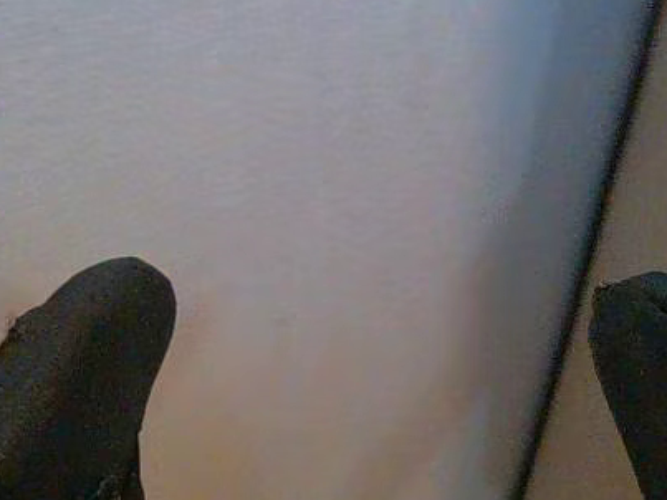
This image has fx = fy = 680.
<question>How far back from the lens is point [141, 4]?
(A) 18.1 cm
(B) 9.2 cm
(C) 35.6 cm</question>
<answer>A</answer>
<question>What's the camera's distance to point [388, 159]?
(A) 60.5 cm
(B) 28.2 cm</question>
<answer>B</answer>
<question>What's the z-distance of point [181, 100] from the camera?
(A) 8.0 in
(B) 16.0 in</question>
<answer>A</answer>
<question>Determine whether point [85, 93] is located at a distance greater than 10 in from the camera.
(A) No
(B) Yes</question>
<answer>A</answer>
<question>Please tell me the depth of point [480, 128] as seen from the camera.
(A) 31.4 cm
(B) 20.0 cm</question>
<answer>A</answer>
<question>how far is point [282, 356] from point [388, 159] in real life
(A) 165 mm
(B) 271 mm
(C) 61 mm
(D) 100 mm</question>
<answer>D</answer>
